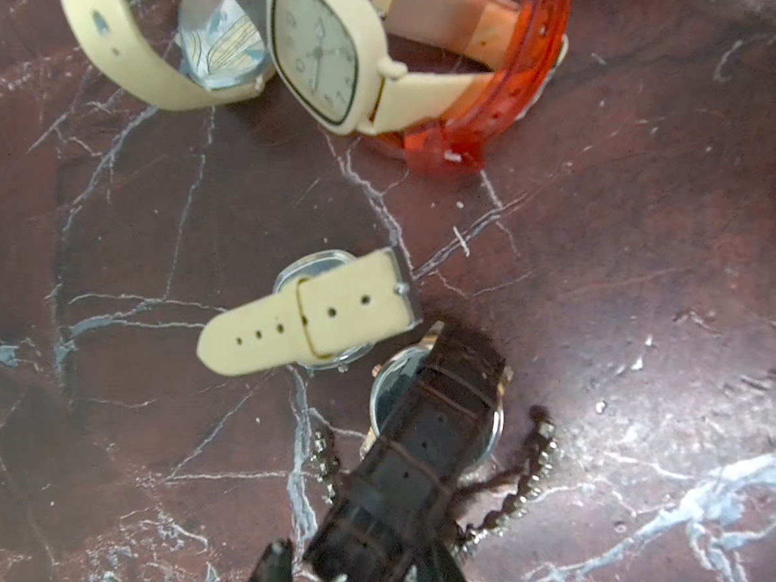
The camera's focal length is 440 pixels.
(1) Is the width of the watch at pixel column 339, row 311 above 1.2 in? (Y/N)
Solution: N.
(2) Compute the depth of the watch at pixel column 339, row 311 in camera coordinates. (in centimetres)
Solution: Roughly 8.3 cm.
